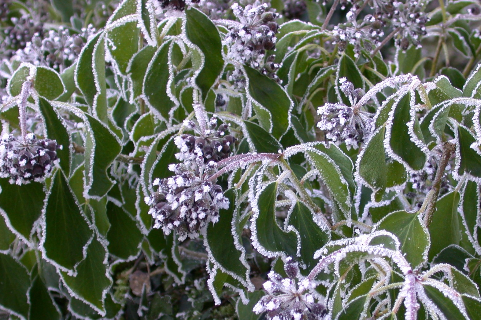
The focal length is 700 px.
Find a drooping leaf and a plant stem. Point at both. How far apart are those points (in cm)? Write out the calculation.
Drooping leaf: pixel (64, 223), depth ≈ 46.4 cm
Plant stem: pixel (436, 184), depth ≈ 42.9 cm
Difference in the image plane ≈ 24.1 cm
Depth difference = 46.4 - 42.9 = 3.5 cm
Distance = √(difference in the image plane² + depth difference²) = √(24.1² + 3.5²) = 24.4 cm
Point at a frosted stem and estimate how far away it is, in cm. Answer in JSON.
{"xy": [411, 313], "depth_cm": 33.0}
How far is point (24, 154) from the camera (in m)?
0.423
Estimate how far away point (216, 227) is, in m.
0.418
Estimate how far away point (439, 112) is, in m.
0.397
